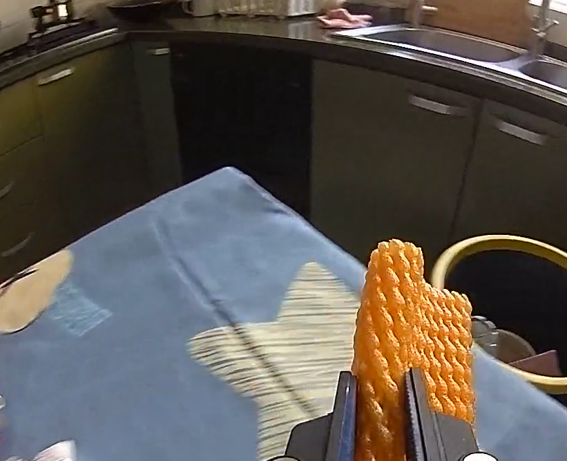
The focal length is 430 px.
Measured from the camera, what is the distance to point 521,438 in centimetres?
23.2

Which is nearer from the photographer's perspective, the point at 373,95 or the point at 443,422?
the point at 443,422

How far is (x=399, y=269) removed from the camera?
146 millimetres

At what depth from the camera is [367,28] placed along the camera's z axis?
103.1 cm

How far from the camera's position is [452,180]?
815 mm

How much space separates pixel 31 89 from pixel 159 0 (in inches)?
23.86

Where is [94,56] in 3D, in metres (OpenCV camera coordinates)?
(-0.701, -0.629, 1.336)

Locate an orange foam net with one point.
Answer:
[412,340]

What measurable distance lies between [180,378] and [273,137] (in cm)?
91.1

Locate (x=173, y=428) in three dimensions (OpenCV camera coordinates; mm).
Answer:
(-81, 131, 264)

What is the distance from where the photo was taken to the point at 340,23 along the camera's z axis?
103.5 centimetres

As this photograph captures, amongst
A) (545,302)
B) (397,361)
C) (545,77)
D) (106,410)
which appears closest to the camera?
(397,361)

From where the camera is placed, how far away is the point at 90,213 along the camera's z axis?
5.180ft

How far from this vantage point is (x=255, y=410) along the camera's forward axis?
10.78 inches

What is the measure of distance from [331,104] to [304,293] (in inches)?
26.82

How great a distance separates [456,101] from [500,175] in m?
0.165

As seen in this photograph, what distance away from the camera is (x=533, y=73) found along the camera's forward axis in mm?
835

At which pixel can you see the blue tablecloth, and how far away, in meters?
[157,326], 0.341 meters

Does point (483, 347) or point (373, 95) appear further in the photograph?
point (373, 95)
